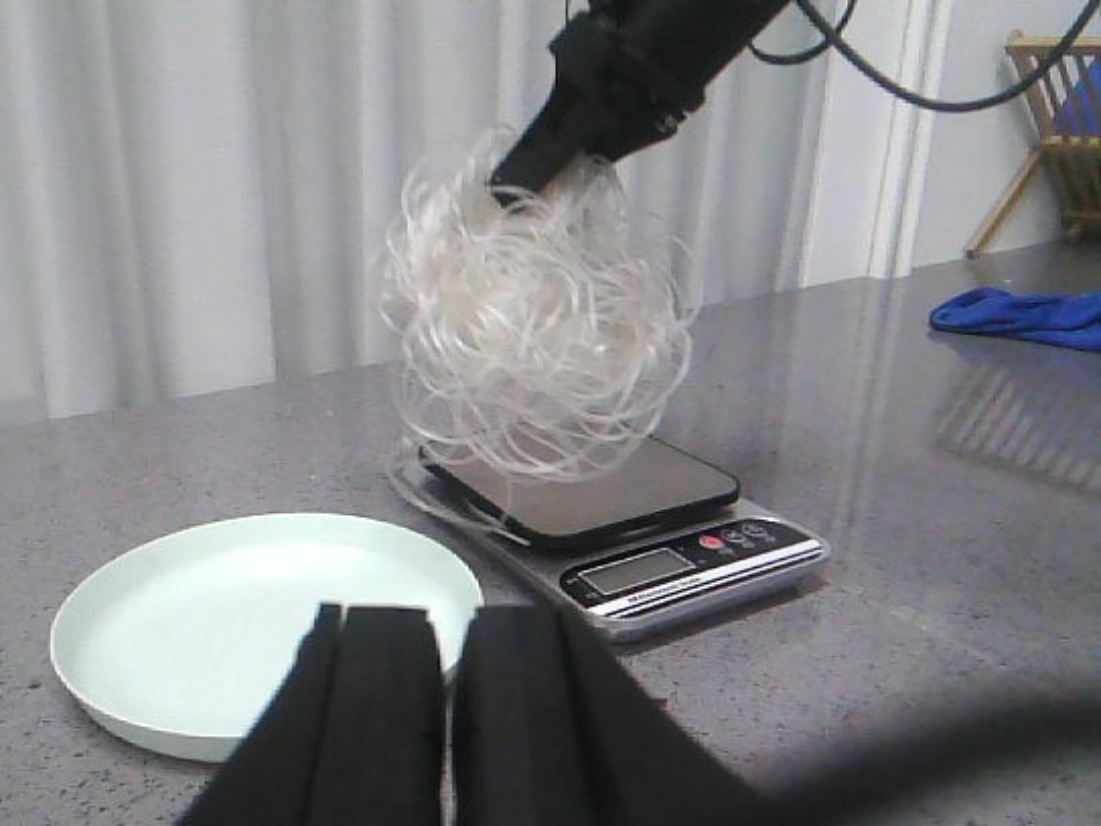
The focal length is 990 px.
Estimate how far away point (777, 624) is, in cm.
46.5
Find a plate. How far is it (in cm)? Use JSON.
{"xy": [175, 644], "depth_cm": 44.3}
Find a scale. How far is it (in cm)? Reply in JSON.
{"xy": [651, 546], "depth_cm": 48.9}
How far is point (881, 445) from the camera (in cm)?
67.7
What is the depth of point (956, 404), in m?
0.749
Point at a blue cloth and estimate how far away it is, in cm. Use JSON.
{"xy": [1053, 319], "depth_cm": 94.4}
